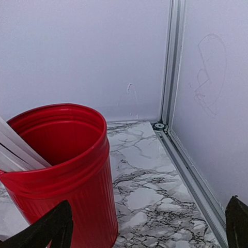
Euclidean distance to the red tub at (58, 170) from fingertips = 5.8 cm.
